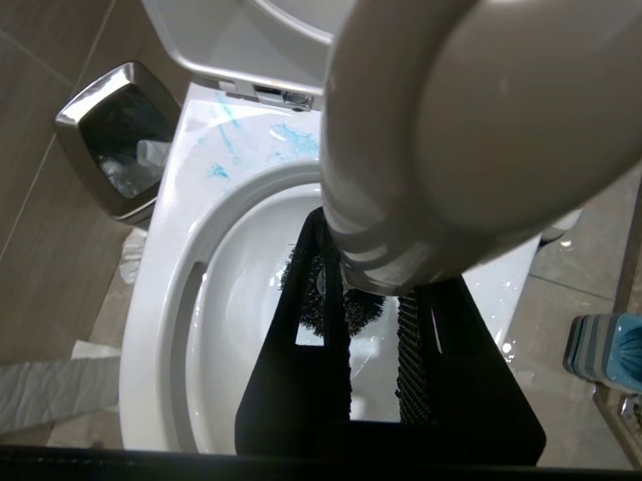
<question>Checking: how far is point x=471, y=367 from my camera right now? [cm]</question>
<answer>around 8 cm</answer>
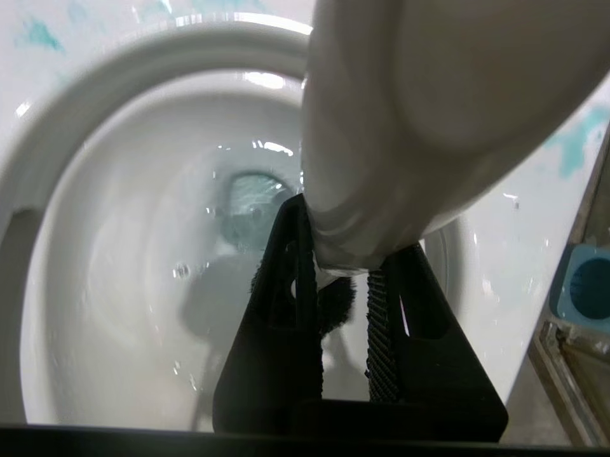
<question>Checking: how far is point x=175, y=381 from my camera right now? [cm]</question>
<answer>around 36 cm</answer>
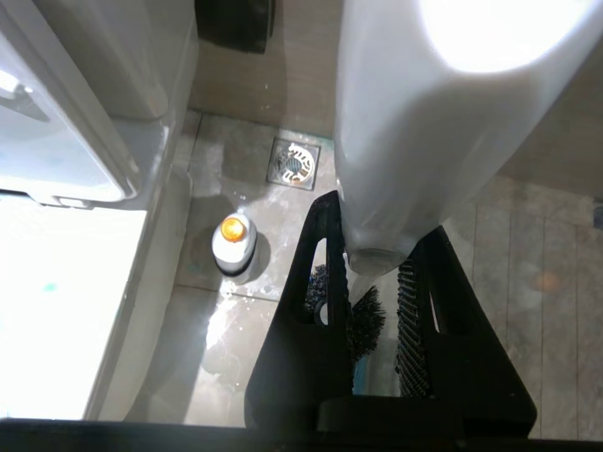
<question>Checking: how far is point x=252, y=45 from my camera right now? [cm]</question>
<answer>around 61 cm</answer>
